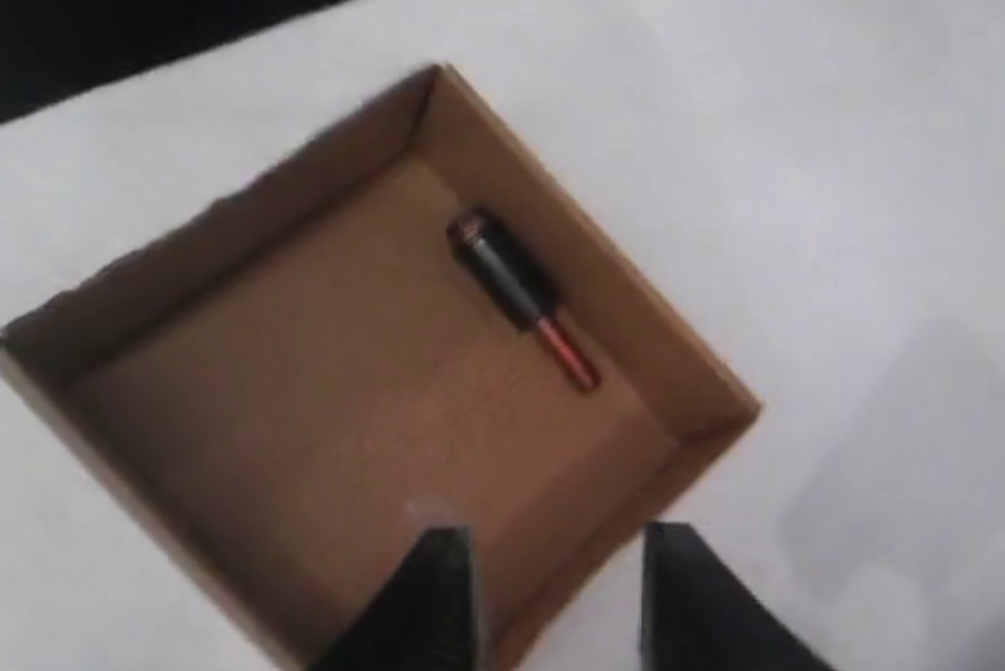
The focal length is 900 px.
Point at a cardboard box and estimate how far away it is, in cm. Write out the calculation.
Position in the image: (289, 370)
Endpoints: (213, 205), (570, 595)
Size in the image = √((570 − 213)² + (595 − 205)²) = 529 px
Actual size ≈ 15.1 cm
Depth = focal length × actual size ÷ size in the image = 900 × 15.1 ÷ 529 = 25.7 cm
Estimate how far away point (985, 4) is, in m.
0.367
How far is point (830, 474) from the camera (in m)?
0.304
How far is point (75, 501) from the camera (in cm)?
25.3
